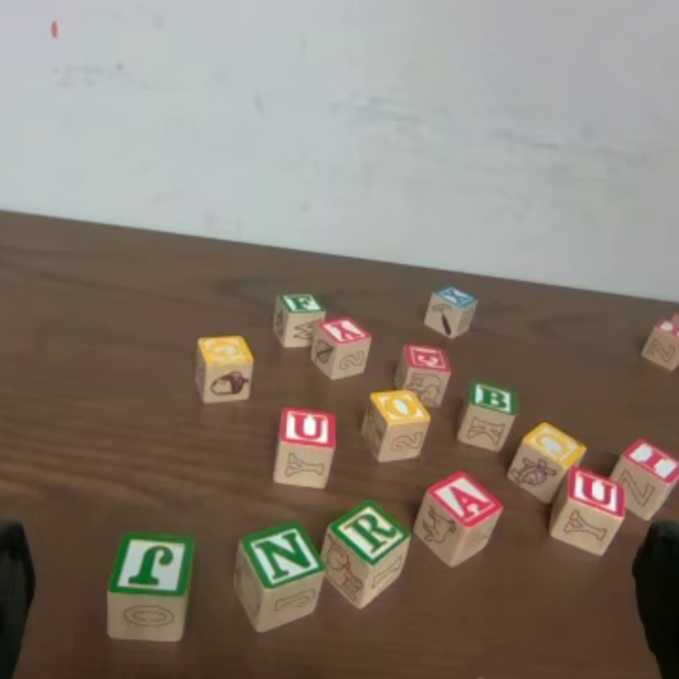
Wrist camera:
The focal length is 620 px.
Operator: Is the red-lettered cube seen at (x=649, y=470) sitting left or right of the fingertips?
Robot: right
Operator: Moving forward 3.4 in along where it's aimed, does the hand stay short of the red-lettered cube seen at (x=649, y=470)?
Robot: Yes.
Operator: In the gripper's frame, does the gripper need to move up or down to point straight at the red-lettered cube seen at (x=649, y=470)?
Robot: down
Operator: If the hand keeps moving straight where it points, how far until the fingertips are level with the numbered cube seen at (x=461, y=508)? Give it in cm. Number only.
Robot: 16.6
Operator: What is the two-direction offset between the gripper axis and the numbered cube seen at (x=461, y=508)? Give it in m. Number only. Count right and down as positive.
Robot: [+0.066, +0.136]
